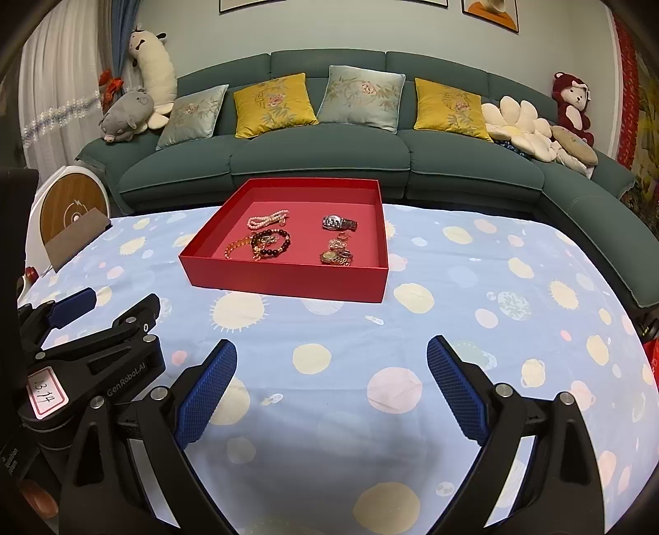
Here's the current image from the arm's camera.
Operator: How do point (254, 140) and point (413, 447) compare, which is closer to the camera?
Robot: point (413, 447)
Operator: How far into the scene is point (489, 267), counting from the camera, in mm? Digits only.
Robot: 309
Operator: Report the depth value at point (376, 418). [mm] Digits only.
Robot: 174
